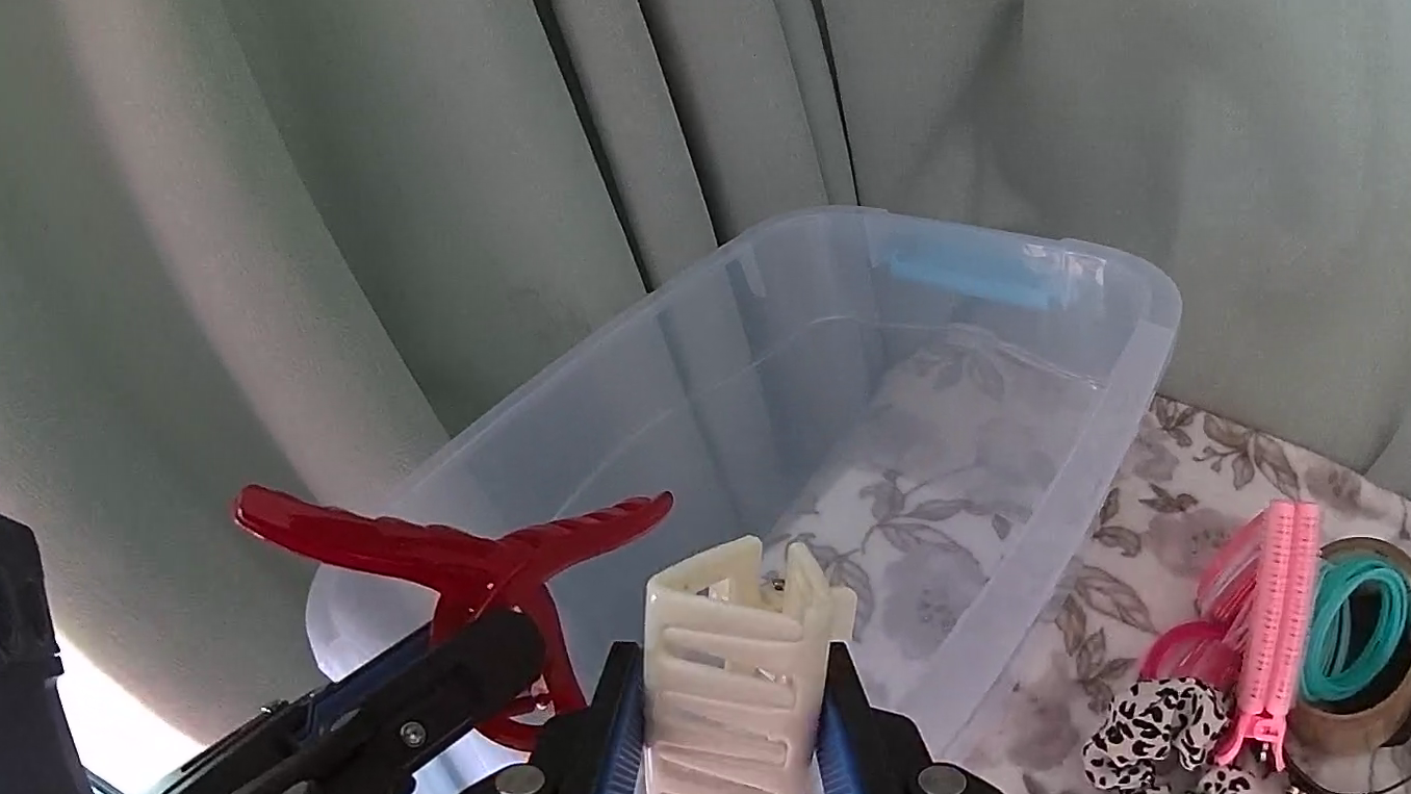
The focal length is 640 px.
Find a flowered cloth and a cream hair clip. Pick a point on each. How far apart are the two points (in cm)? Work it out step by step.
Flowered cloth: pixel (1103, 613), depth ~ 27.7 cm
Cream hair clip: pixel (734, 696), depth ~ 10.3 cm
Difference across the image ~ 19.5 cm
Depth difference = 27.7 - 10.3 = 17.4 cm
Straight-line distance = sqrt(difference across the image**2 + depth difference**2) = sqrt(19.5**2 + 17.4**2) = 26.1 cm
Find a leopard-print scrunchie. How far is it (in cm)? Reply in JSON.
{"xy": [1176, 748], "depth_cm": 20.7}
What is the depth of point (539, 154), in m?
0.31
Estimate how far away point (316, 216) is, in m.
0.22
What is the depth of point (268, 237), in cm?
21.3
